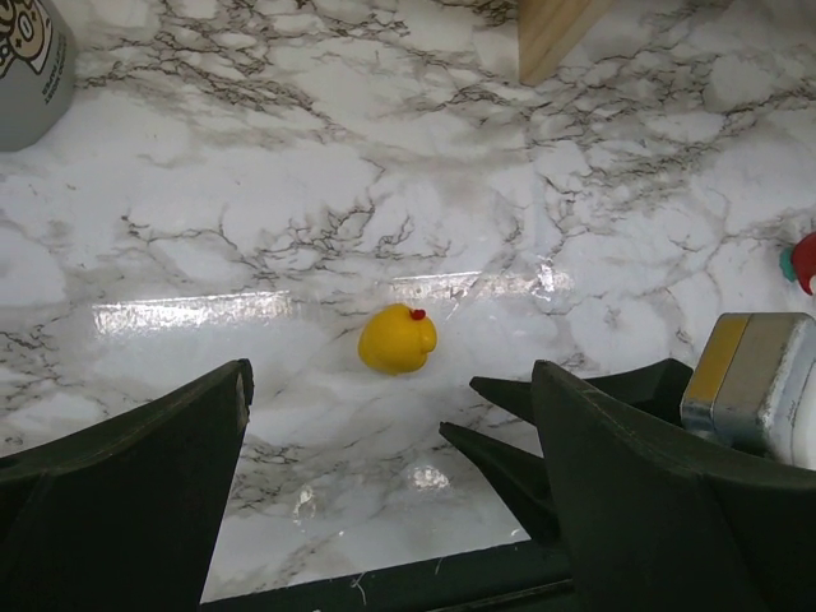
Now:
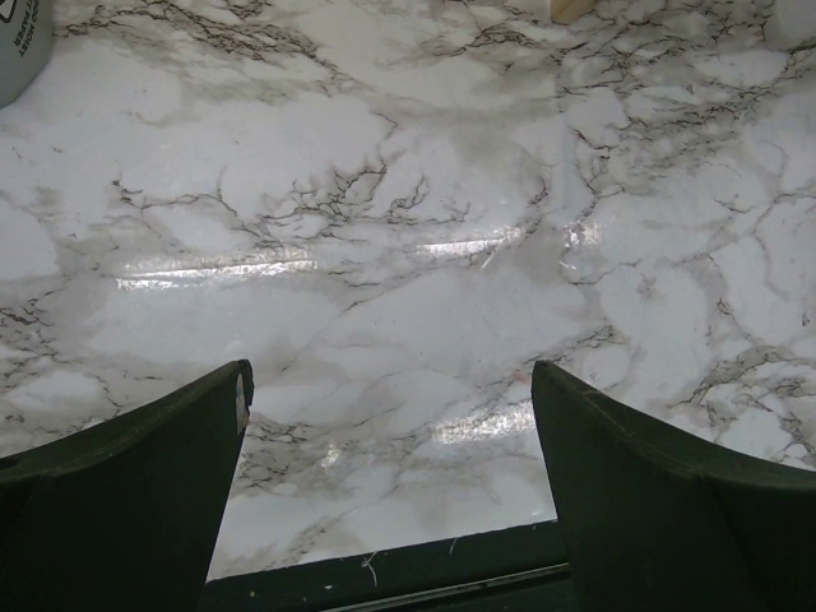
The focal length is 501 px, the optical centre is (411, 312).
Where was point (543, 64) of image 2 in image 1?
[514, 119]
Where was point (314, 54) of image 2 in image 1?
[310, 107]
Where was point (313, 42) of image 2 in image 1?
[309, 97]
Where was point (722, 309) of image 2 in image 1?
[681, 337]
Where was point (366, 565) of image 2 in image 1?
[355, 585]
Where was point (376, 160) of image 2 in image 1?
[366, 200]
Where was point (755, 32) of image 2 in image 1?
[695, 97]
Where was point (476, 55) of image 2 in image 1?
[454, 110]
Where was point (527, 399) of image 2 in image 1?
[506, 421]
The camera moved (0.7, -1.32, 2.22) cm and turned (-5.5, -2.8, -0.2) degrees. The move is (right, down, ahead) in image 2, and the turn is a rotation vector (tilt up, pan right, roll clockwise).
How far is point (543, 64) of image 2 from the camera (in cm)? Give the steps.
Match in image 1: (514, 119)
Lens distortion: small
Without the rotation = (514, 119) rotated by (5.5, 2.8, 0.2) degrees = (546, 59)
Parallax in y = 59 - 64 = -5 px, too small to triangulate
Estimated depth: about 31.8 cm
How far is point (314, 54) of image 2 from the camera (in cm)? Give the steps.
Match in image 1: (310, 107)
Lens distortion: small
Without the rotation = (310, 107) rotated by (5.5, 2.8, 0.2) degrees = (332, 50)
Parallax in x = 332 - 314 = 18 px
Pixels from centre = 332 - 411 = -79 px
Depth = (focal length * move right - pixels from centre * move ahead) / parallax = (501 * 0.7 - (-79) * 2.22) / 18 = (350.7 - (-175.38)) / 18 = 526.08 / 18 = 29.2 cm
